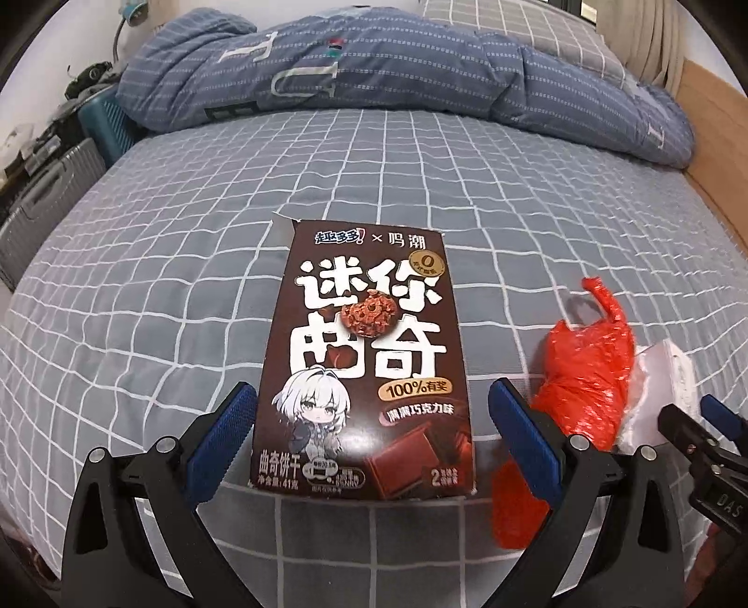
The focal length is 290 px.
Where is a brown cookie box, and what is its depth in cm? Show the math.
Location: (369, 359)
Edge pixels: (265, 354), (465, 371)
Size in pixels = √((465 - 265)² + (371 - 354)²) = 201 px
Actual size ≈ 9.0 cm
Depth = focal length × actual size / size in pixels = 290 × 9.0 / 201 = 13.0 cm
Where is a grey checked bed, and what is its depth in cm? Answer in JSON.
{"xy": [186, 280], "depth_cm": 21.2}
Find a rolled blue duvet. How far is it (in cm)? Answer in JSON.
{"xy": [374, 69], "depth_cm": 42.4}
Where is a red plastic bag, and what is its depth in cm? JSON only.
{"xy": [584, 373], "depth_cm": 10.8}
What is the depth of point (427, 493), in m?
0.094
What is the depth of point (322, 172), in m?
0.326
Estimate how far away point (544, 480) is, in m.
0.060
